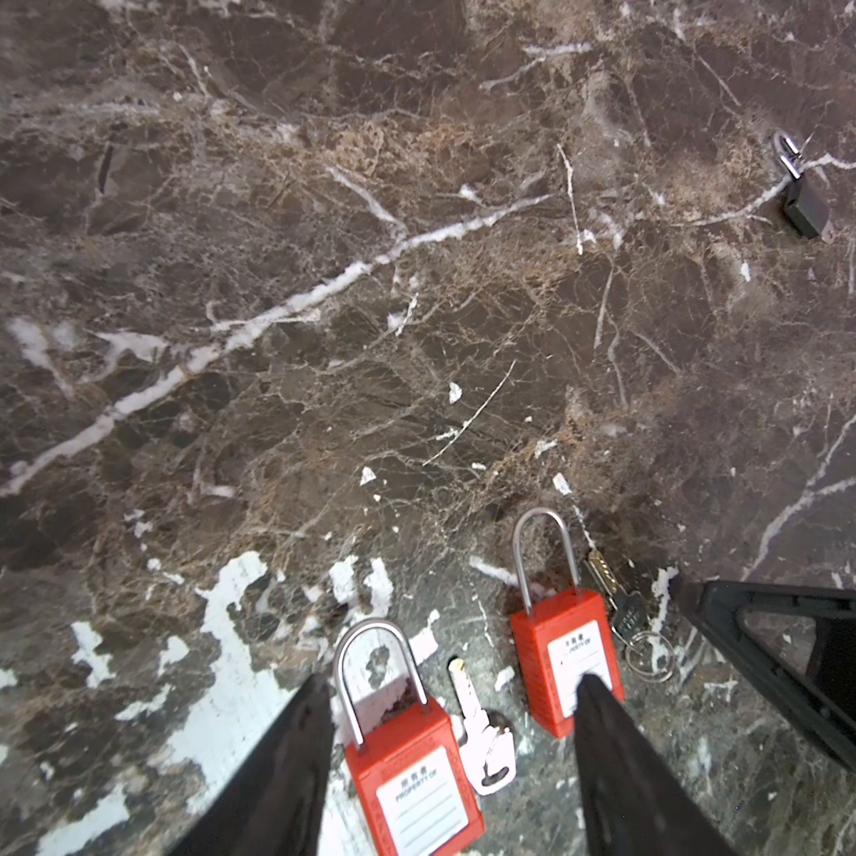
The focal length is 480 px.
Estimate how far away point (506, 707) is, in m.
0.212
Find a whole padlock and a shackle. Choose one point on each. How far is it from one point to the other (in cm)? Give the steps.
Whole padlock: at (413, 786), depth ≈ 17.2 cm
Shackle: at (532, 512), depth ≈ 22.2 cm
Difference in the image plane ≈ 9.8 cm
Depth difference = 22.2 − 17.2 = 5.0 cm
Straight-line distance = √(difference in the image plane² + depth difference²) = √(9.8² + 5.0²) = 11.0 cm
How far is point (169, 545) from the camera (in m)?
0.167
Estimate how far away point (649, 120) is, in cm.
28.0
